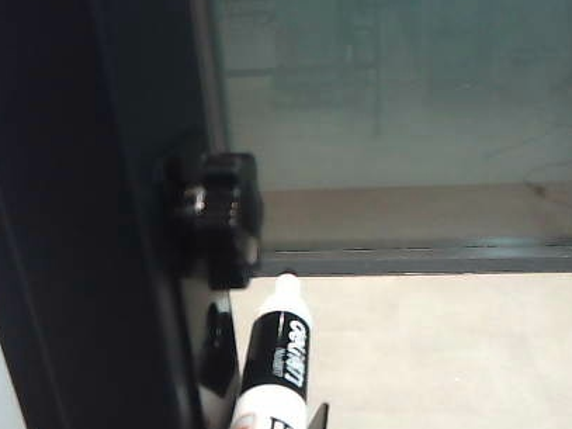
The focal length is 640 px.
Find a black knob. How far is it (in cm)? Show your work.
Pixel: (224, 206)
Opposite edges: (223, 154), (223, 289)
Size in pixels = 289 - 154 = 135 px
True size ≈ 2.2 cm
Distance = focal length * true size / size in pixels = 640 * 2.2 / 135 = 10.4 cm
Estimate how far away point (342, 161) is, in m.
1.768
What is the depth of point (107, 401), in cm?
10.1
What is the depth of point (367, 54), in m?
1.634
